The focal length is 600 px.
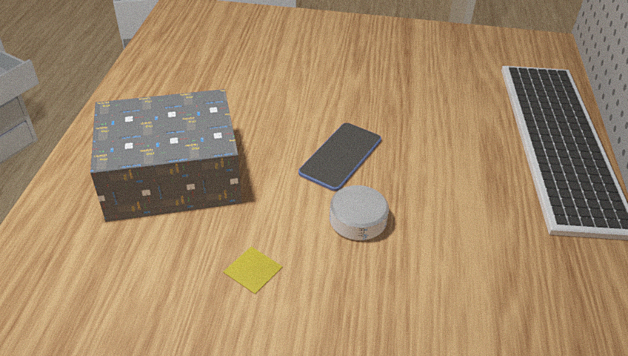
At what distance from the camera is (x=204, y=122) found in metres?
0.889

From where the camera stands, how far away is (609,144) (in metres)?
1.037

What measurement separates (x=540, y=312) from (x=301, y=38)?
0.747 meters

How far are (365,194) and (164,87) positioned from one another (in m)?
0.469

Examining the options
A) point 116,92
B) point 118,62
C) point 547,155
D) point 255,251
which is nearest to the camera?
point 255,251

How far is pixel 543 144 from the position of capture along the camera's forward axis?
100.9 cm

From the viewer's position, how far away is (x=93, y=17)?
304.1 centimetres

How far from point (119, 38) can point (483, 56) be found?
214.9 cm

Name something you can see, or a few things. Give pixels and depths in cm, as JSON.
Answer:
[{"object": "keyboard", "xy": [565, 156], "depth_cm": 98.4}, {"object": "phone", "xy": [340, 156], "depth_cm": 98.0}]

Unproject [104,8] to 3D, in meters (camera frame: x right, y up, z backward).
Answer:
(-1.090, 0.879, -3.111)

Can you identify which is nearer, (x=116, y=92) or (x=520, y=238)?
(x=520, y=238)

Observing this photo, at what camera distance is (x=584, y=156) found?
3.233 feet

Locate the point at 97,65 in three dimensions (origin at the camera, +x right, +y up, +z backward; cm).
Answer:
(-98.5, 51.0, -272.5)

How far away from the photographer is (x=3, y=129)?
2.167m

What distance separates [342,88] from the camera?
1135 millimetres

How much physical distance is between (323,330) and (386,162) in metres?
0.337

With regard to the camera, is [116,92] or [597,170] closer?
[597,170]

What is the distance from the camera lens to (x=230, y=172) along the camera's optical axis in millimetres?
859
